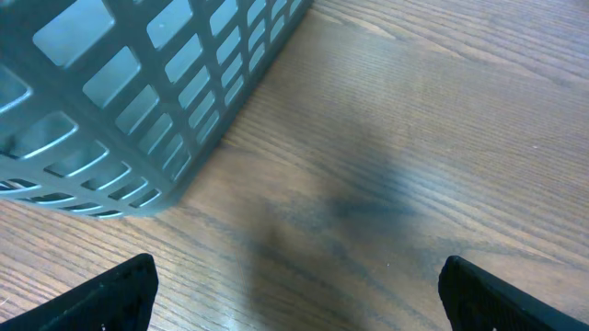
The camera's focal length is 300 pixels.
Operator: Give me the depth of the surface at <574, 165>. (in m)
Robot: Approx. 0.255m.
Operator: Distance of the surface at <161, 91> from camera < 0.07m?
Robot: No.
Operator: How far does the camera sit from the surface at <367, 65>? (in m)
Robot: Approx. 0.293m.
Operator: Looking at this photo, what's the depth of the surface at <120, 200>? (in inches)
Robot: Approx. 6.7in.
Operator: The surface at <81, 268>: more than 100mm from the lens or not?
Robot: Yes.
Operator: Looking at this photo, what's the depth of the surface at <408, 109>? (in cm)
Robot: Approx. 27.3cm.
